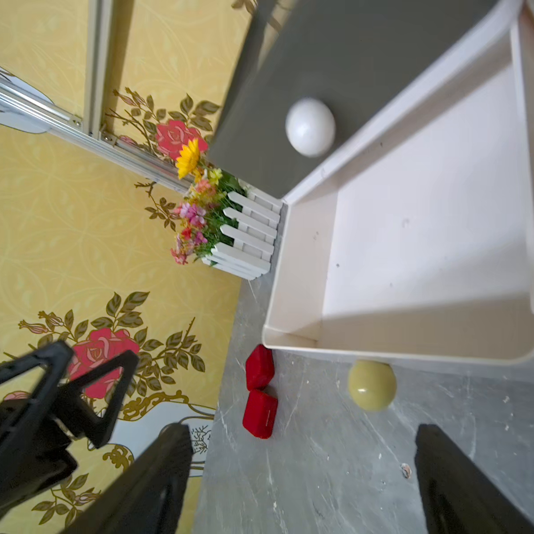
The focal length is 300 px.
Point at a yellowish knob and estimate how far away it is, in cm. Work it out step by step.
Pixel: (371, 386)
Opposite edges: (348, 384), (396, 387)
Size in pixels = √((396 − 348)² + (387 − 384)²) = 48 px
Actual size ≈ 2.8 cm
Distance = focal length × actual size ÷ size in pixels = 300 × 2.8 ÷ 48 = 17.5 cm
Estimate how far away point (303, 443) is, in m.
0.367
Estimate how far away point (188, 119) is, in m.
0.646
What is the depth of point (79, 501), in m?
0.532
